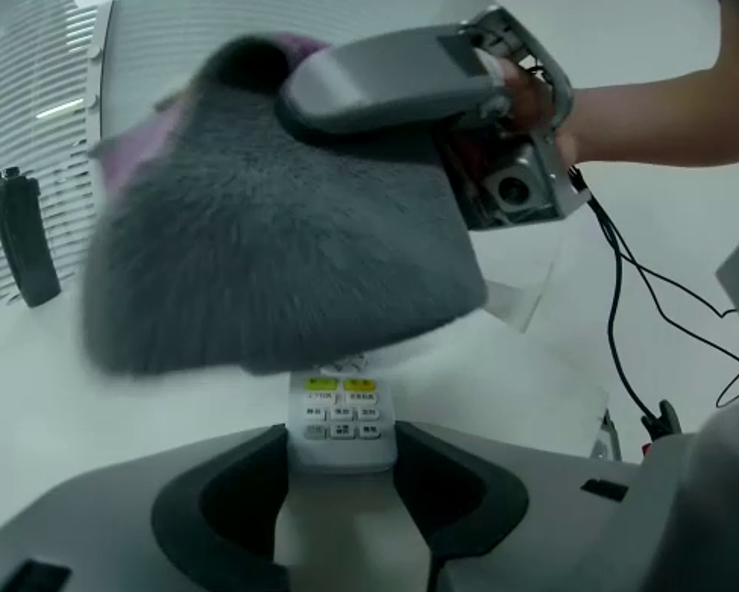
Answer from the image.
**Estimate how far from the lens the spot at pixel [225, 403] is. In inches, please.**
4.0 inches

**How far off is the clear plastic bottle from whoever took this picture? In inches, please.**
no clear plastic bottle visible

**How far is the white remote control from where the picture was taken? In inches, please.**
2.7 inches

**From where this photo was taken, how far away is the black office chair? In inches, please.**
no black office chair in view

